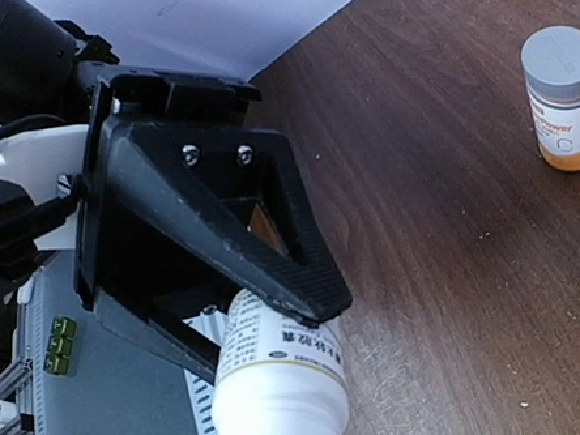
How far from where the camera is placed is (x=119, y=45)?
56.4 cm

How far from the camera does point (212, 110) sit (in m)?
0.15

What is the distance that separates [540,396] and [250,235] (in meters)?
0.25

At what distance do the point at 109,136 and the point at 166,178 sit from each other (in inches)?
1.05

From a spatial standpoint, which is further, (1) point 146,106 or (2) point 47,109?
(2) point 47,109

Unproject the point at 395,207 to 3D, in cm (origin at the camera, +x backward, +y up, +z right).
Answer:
(-38.4, 1.0, 9.2)

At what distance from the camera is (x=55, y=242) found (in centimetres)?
15.4

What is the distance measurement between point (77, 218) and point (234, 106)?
74mm

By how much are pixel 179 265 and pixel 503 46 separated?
38.3cm

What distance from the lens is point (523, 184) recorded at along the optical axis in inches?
12.61

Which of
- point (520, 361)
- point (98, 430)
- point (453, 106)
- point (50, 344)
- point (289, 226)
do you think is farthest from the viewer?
point (50, 344)

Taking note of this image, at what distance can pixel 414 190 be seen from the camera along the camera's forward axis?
0.38 metres

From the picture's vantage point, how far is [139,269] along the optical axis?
0.505ft

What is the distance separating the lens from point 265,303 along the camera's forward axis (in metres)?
0.11

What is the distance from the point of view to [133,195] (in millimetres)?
125

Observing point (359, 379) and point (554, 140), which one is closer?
point (554, 140)

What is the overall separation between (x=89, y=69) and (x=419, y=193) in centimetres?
28.4

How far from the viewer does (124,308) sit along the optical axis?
0.14 meters

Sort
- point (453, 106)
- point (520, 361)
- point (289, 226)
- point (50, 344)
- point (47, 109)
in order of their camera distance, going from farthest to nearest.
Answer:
point (50, 344) → point (453, 106) → point (520, 361) → point (47, 109) → point (289, 226)

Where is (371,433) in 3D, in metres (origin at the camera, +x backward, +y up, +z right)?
(-0.309, -0.164, 0.063)

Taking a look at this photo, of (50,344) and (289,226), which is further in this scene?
(50,344)

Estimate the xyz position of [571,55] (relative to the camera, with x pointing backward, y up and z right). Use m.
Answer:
(-0.222, 0.101, 0.172)

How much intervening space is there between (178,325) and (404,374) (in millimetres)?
230
